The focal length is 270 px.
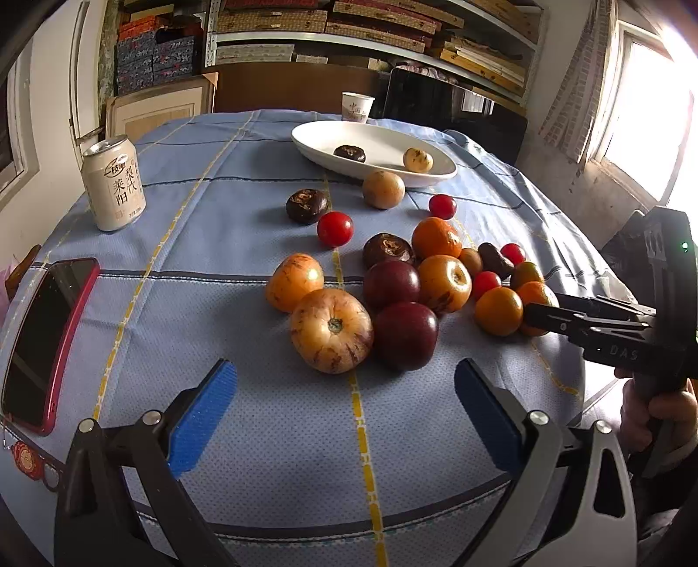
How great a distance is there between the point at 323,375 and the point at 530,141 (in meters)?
1.938

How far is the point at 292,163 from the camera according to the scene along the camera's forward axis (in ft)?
1.115

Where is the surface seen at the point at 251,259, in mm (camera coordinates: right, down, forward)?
(-74, -22, 202)

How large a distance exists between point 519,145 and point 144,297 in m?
1.948

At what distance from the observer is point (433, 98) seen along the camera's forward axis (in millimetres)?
1082

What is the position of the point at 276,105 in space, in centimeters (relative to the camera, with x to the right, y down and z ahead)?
(-34.3, -91.2, 108.6)

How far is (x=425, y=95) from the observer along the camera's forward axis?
1.070 metres

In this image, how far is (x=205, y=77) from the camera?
0.857 meters

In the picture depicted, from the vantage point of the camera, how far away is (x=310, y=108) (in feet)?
3.732

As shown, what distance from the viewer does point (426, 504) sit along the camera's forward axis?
91 millimetres

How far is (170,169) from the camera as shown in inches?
11.58

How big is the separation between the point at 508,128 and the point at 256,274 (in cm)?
177.7

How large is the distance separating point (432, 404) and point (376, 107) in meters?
1.463

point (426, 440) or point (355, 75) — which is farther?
point (355, 75)

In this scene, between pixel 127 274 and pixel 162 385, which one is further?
pixel 127 274

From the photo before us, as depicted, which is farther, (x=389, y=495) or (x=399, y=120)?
(x=399, y=120)

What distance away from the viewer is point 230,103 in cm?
101.3

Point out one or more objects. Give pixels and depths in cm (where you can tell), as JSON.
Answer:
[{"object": "phone", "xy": [45, 345]}, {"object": "plums", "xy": [406, 336], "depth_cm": 13.8}, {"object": "can", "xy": [113, 183]}]
